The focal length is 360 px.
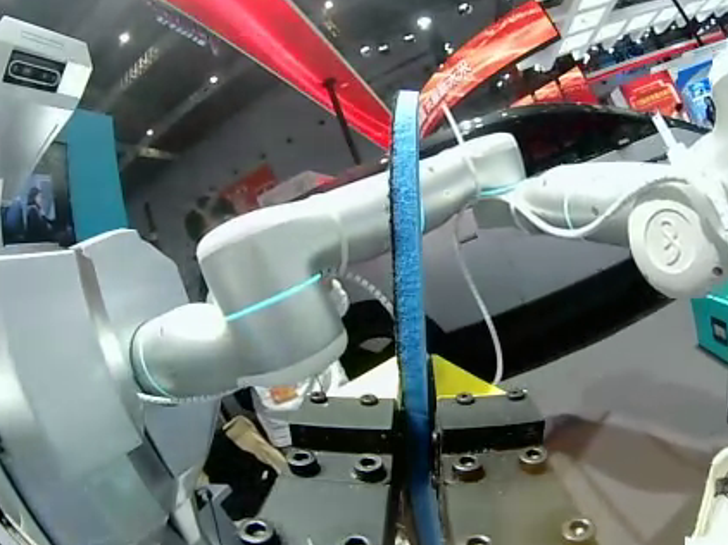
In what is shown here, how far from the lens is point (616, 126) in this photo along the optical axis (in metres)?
2.037

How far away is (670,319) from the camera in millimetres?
690

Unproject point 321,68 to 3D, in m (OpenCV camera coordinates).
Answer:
(-0.846, -3.535, 5.691)

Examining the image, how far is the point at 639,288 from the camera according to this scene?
217.3 centimetres

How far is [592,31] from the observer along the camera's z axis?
4.986 meters

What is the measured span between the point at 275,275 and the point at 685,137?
306.3 cm

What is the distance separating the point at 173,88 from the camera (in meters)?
5.363

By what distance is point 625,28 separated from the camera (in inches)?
187.28

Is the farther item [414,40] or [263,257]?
[414,40]

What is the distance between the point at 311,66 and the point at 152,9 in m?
3.009

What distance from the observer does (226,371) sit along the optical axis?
397 millimetres

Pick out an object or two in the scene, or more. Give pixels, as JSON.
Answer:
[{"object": "insole", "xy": [409, 314]}]

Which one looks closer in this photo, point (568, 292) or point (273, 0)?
point (568, 292)

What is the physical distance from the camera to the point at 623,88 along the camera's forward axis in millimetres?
4870

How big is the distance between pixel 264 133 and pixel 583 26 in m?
6.689

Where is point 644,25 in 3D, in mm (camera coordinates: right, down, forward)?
(5733, -5071, 4596)

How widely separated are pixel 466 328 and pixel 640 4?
7767 mm

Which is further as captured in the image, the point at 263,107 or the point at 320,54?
the point at 263,107
